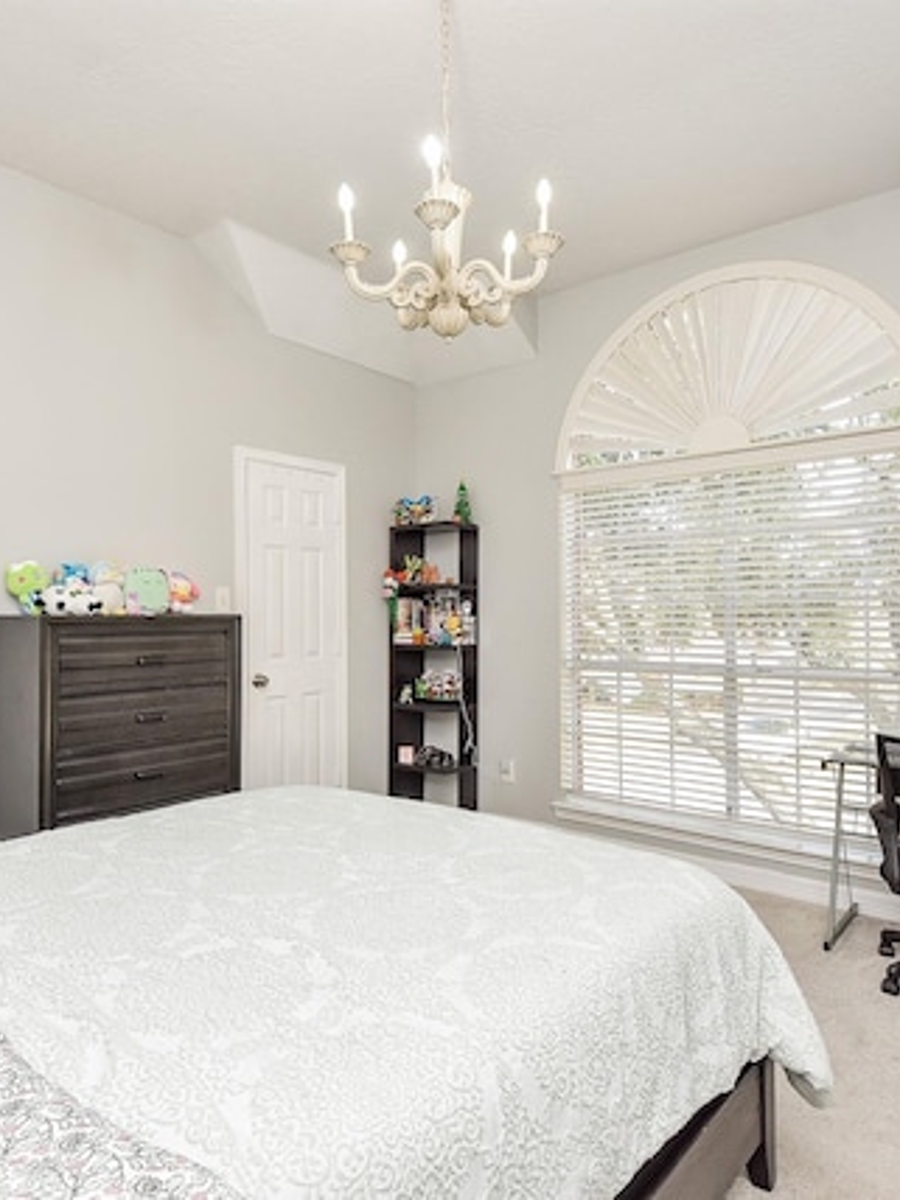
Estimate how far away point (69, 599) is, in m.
3.156
